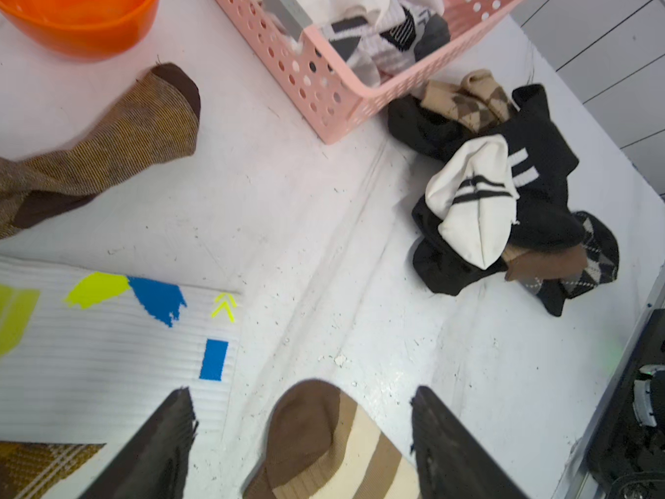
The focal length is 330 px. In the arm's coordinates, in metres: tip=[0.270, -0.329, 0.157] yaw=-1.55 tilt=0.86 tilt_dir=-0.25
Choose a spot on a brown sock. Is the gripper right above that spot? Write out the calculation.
Brown sock: at (109, 143)
Where the gripper would land: (231, 370)
Gap right in the picture ≈ -0.089 m
Gap up in the picture ≈ 0.130 m
Picture right, in the arm's axes = (cos(yaw), sin(yaw)) = (cos(-1.55), sin(-1.55)) = (0.021, -1.000)
Picture up, in the arm's axes = (-sin(yaw), cos(yaw)) = (1.000, 0.021)
Move = gap right · picture right + gap up · picture up = -0.089 · (0.021, -1.000) + 0.130 · (1.000, 0.021) = (0.128, 0.092) m
New position = tip + move = (0.270, -0.329) + (0.128, 0.092) = (0.398, -0.237) m
Length of the move = √(0.128² + 0.092²) = 0.158 m
Lined up (within 0.02 m)? 0.158 ≥ 0.02, so no
